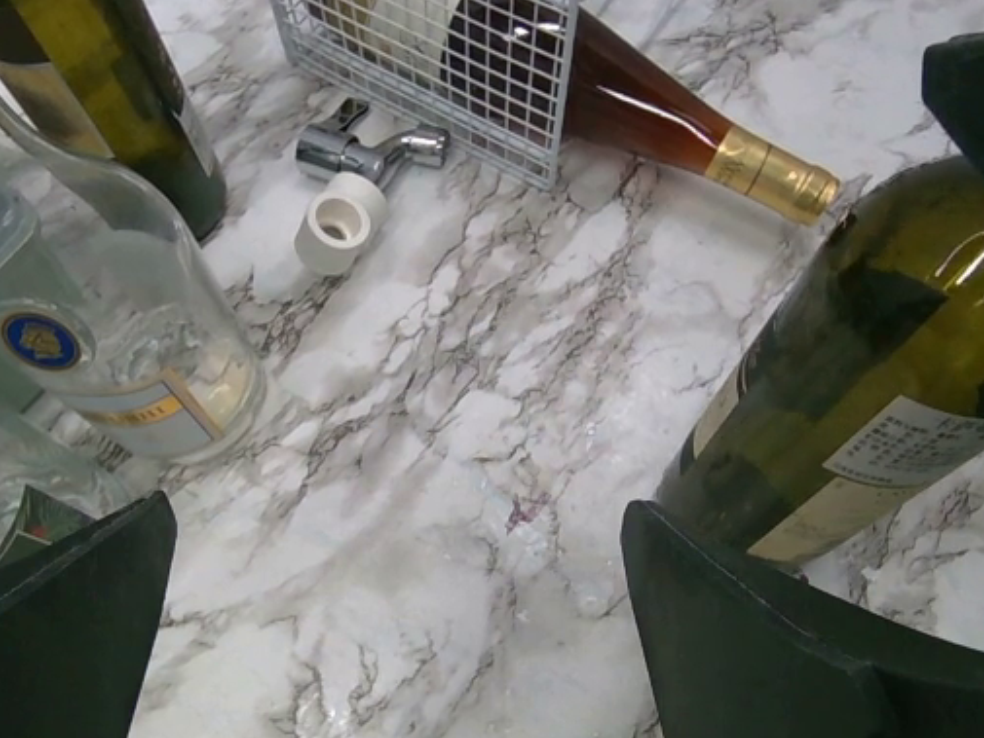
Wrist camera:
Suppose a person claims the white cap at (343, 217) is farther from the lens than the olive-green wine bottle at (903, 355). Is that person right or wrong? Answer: Right.
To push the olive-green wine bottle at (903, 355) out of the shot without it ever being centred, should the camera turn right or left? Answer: Left.
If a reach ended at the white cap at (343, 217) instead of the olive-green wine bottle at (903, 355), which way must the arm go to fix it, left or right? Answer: Right.
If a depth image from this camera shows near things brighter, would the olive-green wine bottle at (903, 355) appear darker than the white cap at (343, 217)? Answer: No.
